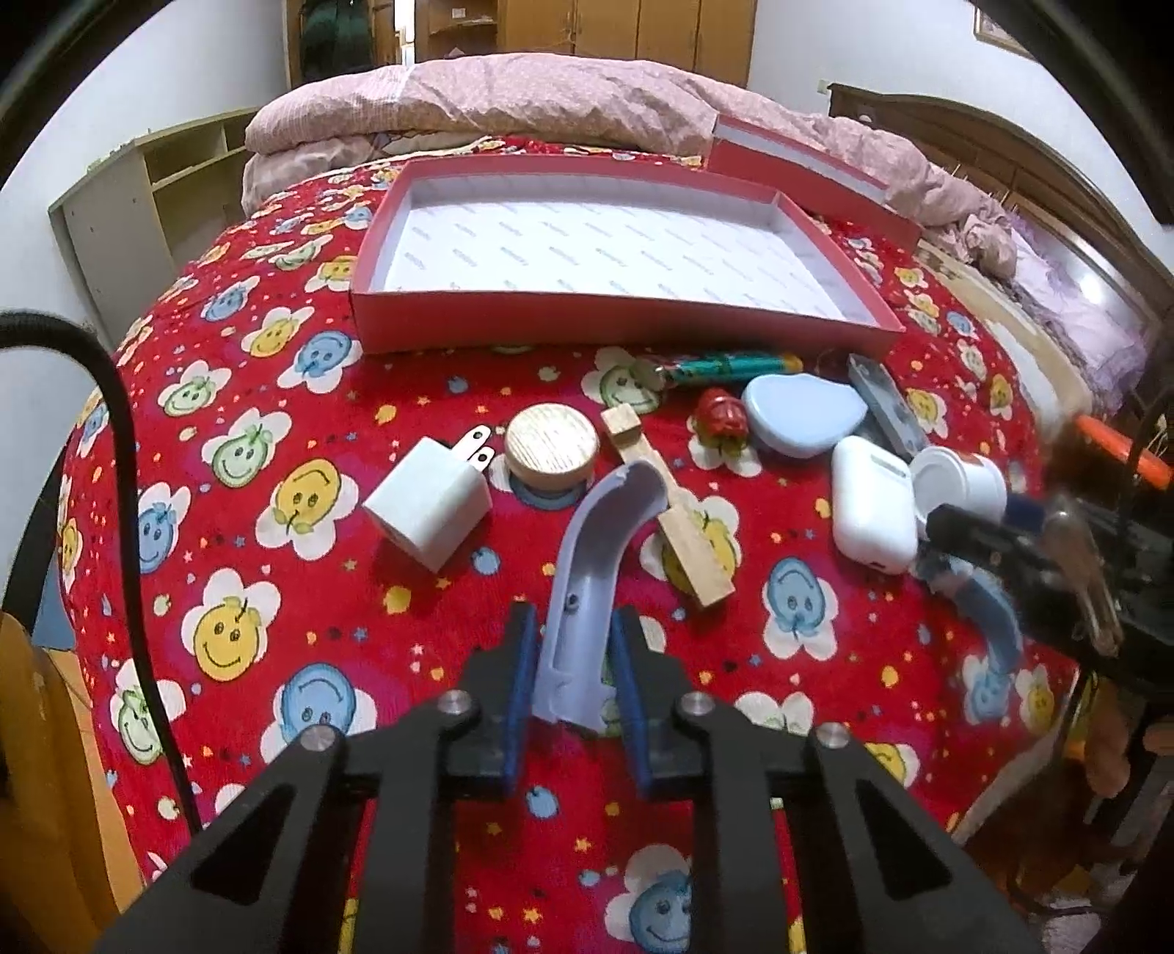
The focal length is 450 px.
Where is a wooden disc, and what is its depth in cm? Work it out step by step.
Position in the image: (552, 445)
Edges: (506, 432), (593, 461)
Size in pixels = √((593 − 506)² + (461 − 432)²) = 92 px
Real size ≈ 3.0 cm
Distance = focal length × real size ÷ size in pixels = 450 × 3.0 ÷ 92 = 14.7 cm
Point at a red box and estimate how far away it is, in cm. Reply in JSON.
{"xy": [478, 249], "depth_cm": 21.3}
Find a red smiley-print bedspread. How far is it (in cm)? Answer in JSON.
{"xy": [283, 617], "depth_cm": 11.9}
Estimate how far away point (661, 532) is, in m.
0.14
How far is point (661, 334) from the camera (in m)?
0.18
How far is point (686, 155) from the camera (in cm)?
60.3
